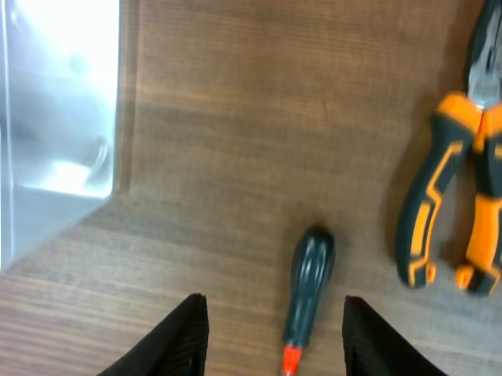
> which way from the container seen at x=31, y=51 is the gripper in the image, left or right?
right
> Against the screwdriver seen at x=315, y=250, is the container seen at x=31, y=51 positioned right or left in this shot?
left
> vertically in the picture, does the container seen at x=31, y=51 go down or up to reach the screwdriver seen at x=315, y=250?
down
